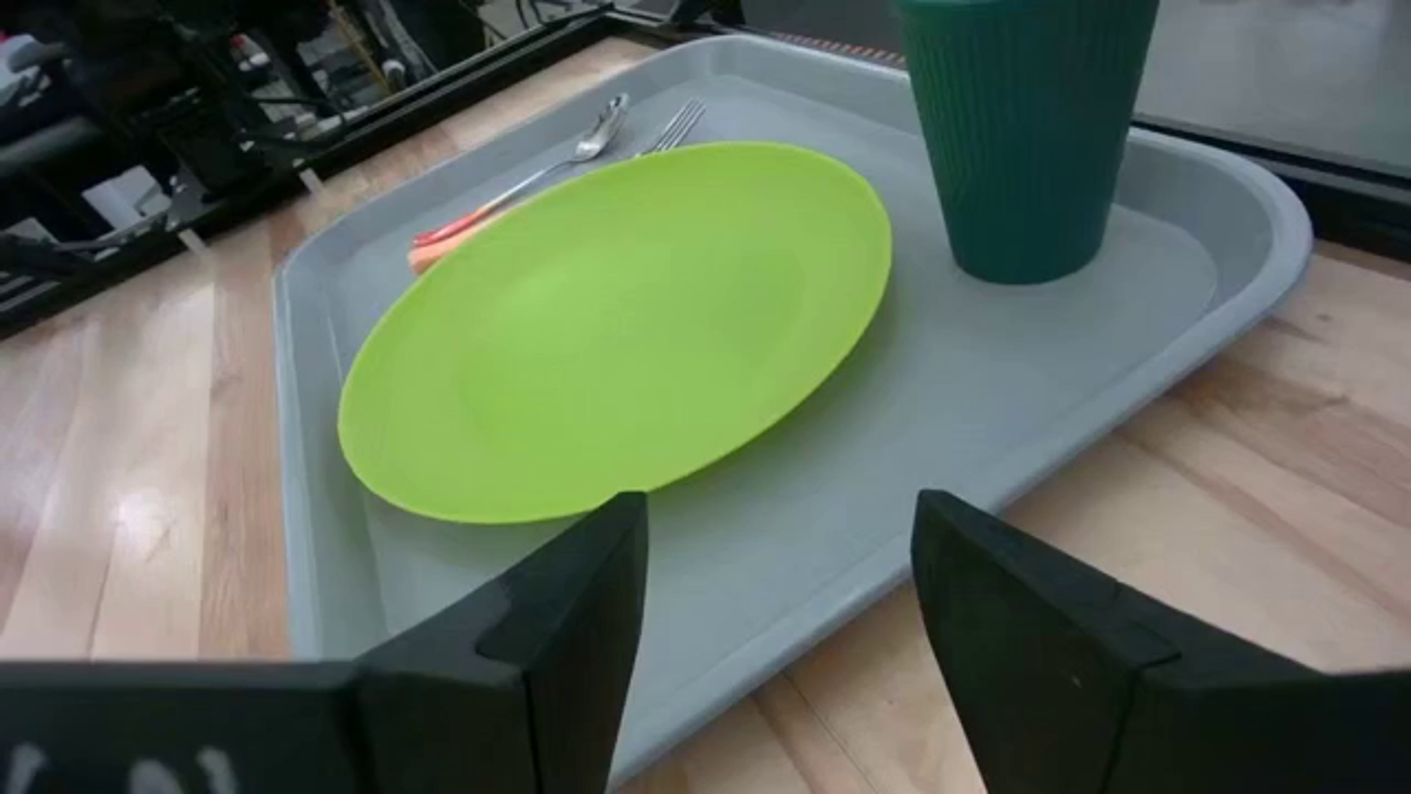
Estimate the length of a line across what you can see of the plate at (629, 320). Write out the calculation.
Actual size ~ 24.5 cm
Edge pixels: (351, 465), (880, 201)
Size in pixels = sqrt((880 - 351)**2 + (465 - 201)**2) = 591 px
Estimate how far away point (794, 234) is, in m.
0.336
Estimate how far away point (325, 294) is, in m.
0.459
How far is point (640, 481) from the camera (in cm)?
23.8
